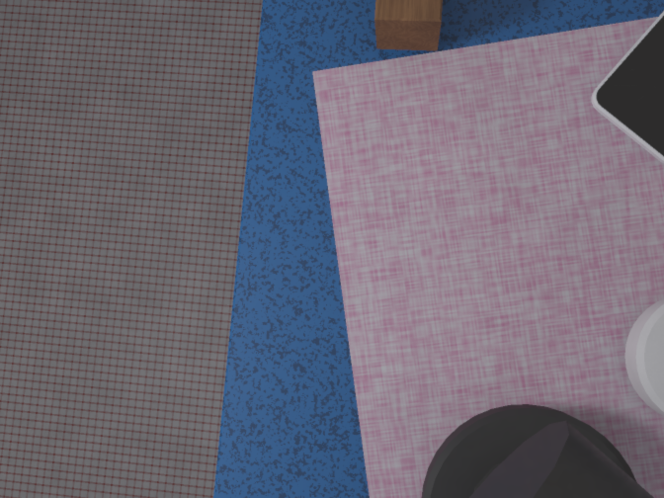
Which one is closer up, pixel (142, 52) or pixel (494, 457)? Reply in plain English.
Looking at pixel (142, 52) and pixel (494, 457), the camera sits closer to pixel (494, 457).
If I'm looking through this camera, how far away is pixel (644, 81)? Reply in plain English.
In this image, the depth of pixel (644, 81) is roughly 0.60 m.
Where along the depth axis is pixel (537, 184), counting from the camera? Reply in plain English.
Relative to the camera, pixel (537, 184) sits at a depth of 0.60 m.
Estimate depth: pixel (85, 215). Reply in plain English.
Pixel (85, 215) sits 1.60 m from the camera.
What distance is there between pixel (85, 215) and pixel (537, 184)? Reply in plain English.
The distance of pixel (85, 215) from pixel (537, 184) is about 1.17 m.
